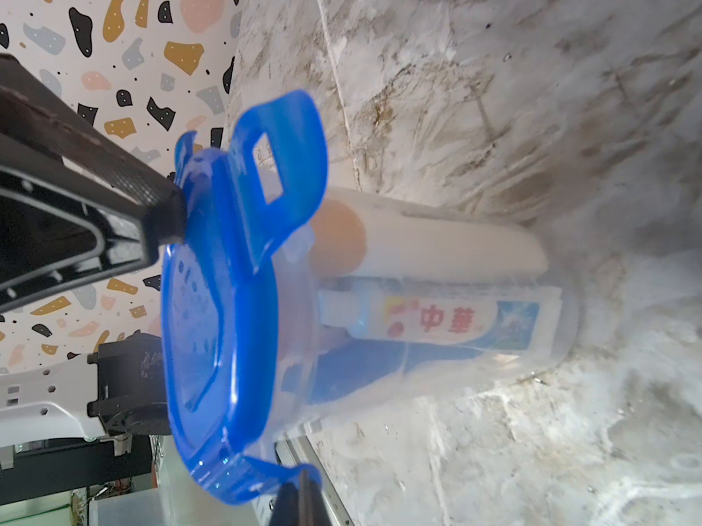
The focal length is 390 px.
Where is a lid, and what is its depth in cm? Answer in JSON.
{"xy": [219, 277], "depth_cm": 9.0}
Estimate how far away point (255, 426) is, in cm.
8.7
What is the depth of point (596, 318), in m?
0.15
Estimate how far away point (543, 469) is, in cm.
16.7
